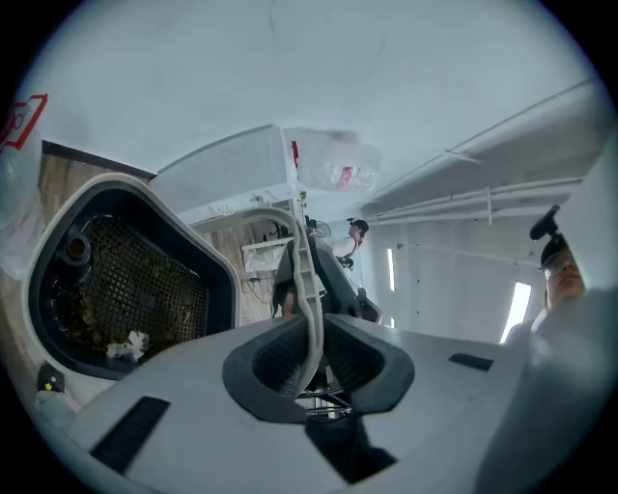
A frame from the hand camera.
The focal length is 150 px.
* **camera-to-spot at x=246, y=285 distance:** 1.63 metres
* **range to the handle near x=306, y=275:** 0.11 metres
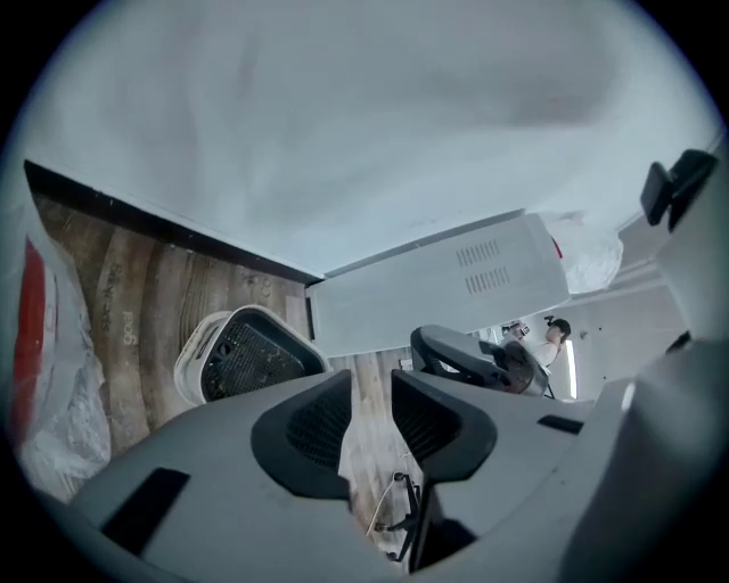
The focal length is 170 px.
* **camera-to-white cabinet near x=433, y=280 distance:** 0.46 metres
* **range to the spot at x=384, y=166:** 0.23 metres
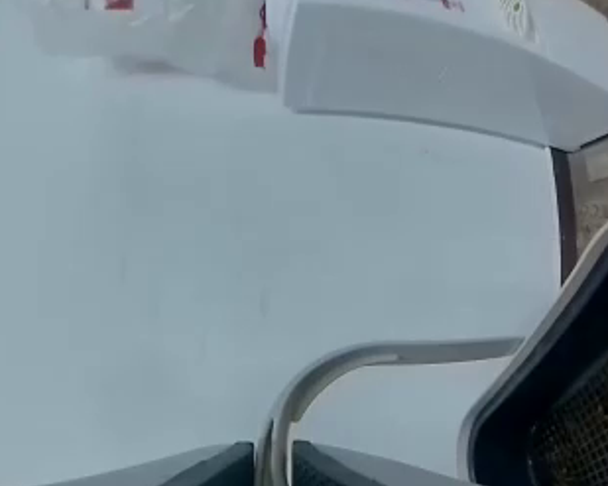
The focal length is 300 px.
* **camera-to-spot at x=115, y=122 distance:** 0.53 metres
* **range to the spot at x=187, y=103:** 0.56 metres
